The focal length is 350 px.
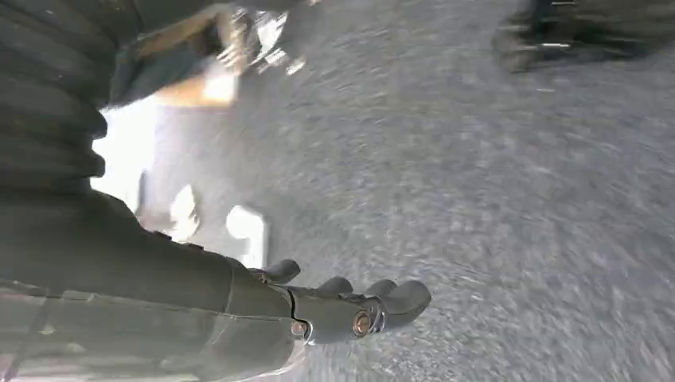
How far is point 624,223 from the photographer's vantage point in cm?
40.4

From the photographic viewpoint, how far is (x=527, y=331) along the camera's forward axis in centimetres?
49.7

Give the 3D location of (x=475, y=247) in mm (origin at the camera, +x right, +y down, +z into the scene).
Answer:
(221, 86, 552)

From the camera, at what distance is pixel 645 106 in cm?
38.4

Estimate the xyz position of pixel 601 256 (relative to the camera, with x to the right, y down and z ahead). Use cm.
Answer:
(32.7, 7.8, 42.3)

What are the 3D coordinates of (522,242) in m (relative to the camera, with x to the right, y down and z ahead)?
(0.266, 0.070, 0.495)

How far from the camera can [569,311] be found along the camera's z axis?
1.486ft

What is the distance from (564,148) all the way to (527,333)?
268 mm

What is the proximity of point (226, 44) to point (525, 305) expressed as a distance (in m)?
1.015

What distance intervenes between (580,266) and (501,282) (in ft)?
0.365

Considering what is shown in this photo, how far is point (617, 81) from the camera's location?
1.319ft

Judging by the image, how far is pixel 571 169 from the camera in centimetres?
44.2

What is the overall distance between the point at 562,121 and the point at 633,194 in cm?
12.0

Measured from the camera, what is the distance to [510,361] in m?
0.518

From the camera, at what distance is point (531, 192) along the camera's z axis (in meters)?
0.482

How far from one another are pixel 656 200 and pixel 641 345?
0.563 ft

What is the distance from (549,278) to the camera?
0.470 m

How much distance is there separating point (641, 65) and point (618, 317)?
11.63 inches
